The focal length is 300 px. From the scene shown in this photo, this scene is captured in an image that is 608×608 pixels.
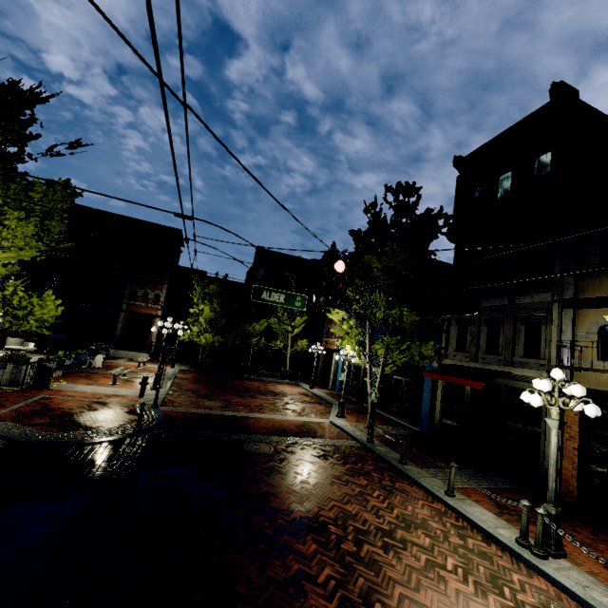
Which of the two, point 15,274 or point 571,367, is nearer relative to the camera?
point 571,367

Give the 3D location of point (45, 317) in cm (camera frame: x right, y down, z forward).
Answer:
(-764, 41, 897)

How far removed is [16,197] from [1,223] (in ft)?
3.44

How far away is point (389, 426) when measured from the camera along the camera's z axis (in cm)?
1531

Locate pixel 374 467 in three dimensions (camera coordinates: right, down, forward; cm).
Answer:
(226, 523, 970)

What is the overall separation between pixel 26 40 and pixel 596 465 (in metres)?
131

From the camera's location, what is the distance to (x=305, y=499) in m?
7.06

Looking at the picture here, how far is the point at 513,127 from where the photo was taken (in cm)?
1324

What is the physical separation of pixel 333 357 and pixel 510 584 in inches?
843

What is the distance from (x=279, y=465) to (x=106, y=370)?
49.9ft

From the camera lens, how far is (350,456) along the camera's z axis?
34.1ft

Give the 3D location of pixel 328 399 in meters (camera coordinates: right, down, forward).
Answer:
(1.62, 6.37, 20.30)

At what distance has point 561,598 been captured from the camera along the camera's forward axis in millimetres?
5117

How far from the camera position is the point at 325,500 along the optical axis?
716 cm

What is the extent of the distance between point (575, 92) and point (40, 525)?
1977 cm

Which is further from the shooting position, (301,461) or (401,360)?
(401,360)

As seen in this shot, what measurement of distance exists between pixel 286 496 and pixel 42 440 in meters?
6.47

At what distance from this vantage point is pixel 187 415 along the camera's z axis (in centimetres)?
1218

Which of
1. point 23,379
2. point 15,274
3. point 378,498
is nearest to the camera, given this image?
point 378,498

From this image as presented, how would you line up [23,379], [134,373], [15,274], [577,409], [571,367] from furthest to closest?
1. [134,373]
2. [23,379]
3. [15,274]
4. [571,367]
5. [577,409]

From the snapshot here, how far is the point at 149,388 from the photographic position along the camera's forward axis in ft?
50.7

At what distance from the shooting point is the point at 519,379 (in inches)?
439
